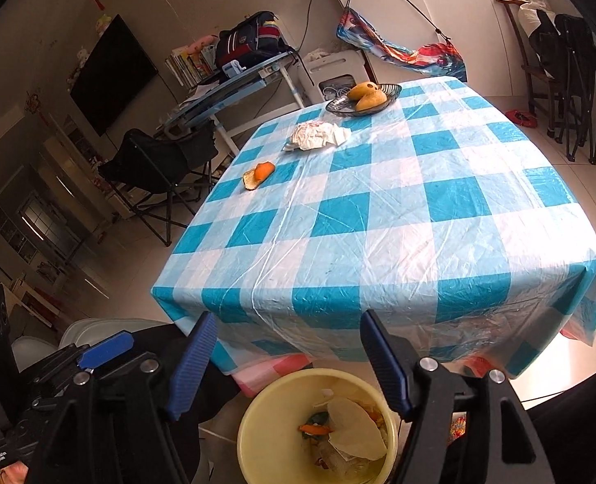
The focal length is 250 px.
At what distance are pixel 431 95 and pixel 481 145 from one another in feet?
0.689

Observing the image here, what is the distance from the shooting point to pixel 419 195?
0.688 ft

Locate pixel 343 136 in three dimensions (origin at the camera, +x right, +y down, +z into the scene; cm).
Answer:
(6.6, -15.4, 34.1)

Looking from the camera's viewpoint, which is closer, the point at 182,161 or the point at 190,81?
the point at 182,161

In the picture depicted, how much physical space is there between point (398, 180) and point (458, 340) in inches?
6.57

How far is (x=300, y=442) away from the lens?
14.61 inches

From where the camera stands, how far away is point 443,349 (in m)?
0.207

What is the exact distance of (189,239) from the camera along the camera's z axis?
0.343 metres

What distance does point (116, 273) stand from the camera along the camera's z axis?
1.681m

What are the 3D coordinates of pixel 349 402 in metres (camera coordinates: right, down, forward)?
(0.097, 0.289, 0.383)

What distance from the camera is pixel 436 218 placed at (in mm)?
183

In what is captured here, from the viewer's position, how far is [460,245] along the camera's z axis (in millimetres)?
155

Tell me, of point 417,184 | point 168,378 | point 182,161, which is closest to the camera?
point 168,378

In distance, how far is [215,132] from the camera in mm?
1542

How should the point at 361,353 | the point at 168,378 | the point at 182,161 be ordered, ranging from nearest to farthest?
the point at 168,378 → the point at 361,353 → the point at 182,161

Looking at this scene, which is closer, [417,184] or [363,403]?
[417,184]

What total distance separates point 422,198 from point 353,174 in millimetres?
96

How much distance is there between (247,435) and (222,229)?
0.300 meters

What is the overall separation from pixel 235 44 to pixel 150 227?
111.5 centimetres

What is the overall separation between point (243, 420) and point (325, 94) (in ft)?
4.713

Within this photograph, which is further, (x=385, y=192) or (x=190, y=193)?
(x=190, y=193)

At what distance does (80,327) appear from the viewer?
454 mm

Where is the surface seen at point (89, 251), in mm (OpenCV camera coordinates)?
(-3149, 102, 2858)
